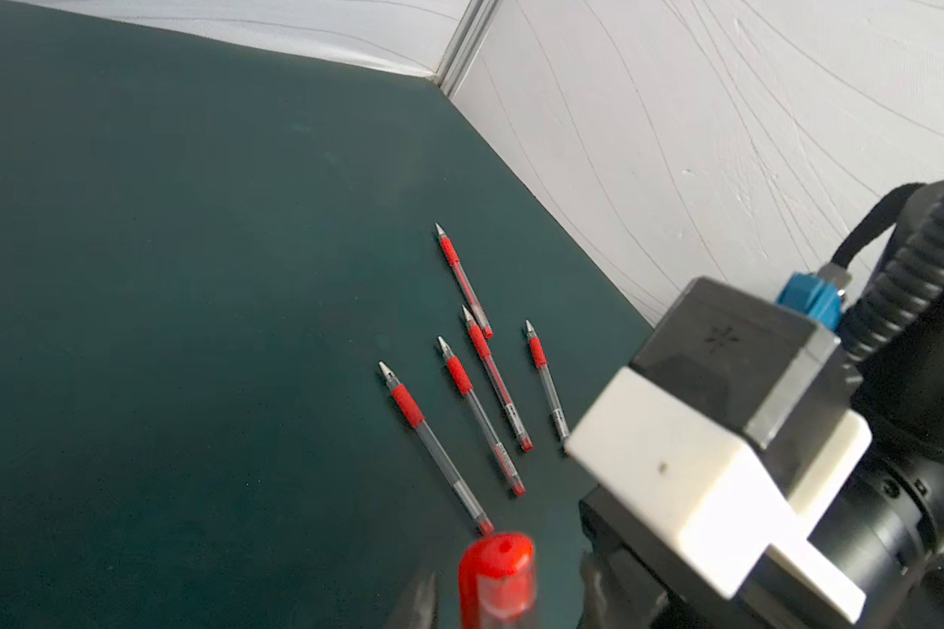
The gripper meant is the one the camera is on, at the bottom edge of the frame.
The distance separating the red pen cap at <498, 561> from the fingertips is 18 millimeters.
